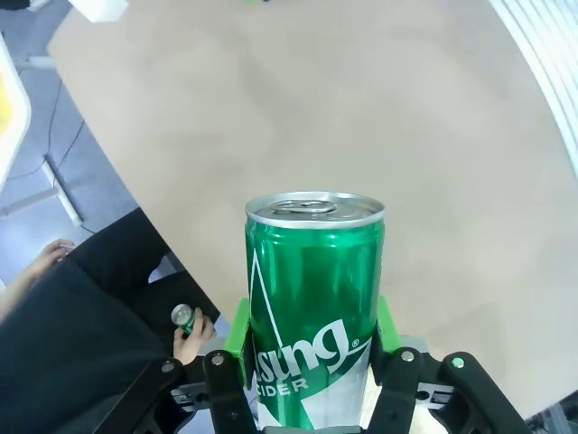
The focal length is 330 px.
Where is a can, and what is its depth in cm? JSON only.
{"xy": [313, 241], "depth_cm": 10.0}
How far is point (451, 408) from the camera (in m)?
0.086
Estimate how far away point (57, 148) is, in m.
1.521
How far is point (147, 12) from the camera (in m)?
0.386
